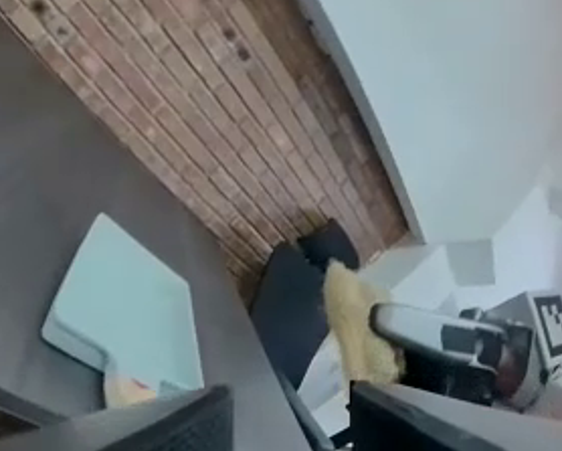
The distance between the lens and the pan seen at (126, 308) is 27.0cm.
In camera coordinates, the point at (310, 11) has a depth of 79.0cm.
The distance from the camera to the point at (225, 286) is 72.7cm.
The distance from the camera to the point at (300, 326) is 110.9cm.
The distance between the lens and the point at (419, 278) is 135.8cm.
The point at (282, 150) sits 102.0cm from the camera.
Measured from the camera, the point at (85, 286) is 23.9cm away.
